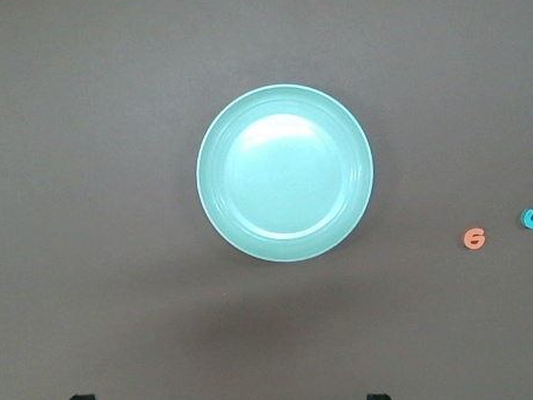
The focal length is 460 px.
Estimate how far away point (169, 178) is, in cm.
52.9
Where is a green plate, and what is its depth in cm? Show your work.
Position in the image: (283, 173)
Edges: (285, 85), (285, 262)
Apparent size = 262 − 85 = 177 px
Real size ≈ 19.7 cm
Depth = focal length × real size / apparent size = 460 × 19.7 / 177 = 51.2 cm
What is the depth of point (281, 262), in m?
0.55
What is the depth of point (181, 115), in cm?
51.7
